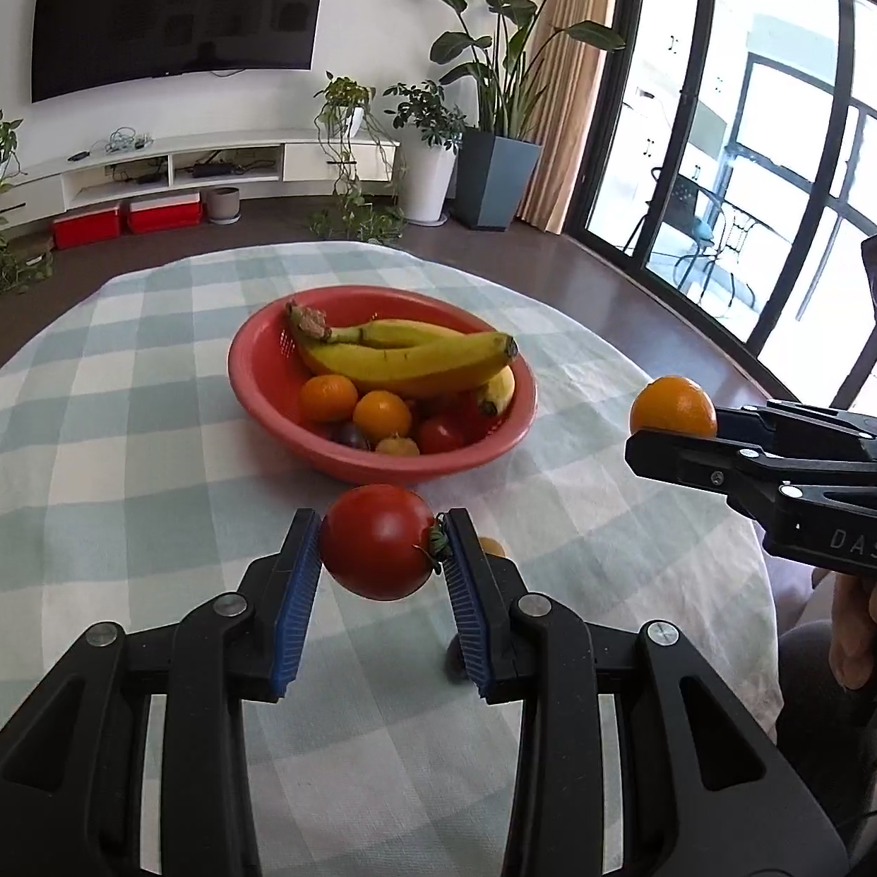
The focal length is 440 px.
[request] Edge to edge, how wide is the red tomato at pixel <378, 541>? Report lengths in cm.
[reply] About 3 centimeters across.
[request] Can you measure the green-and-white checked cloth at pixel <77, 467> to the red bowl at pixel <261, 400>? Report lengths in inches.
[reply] roughly 6 inches
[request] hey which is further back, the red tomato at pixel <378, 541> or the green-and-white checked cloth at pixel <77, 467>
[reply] That would be the green-and-white checked cloth.
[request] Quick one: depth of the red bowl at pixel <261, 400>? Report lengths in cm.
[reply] Estimated at 23 centimeters.
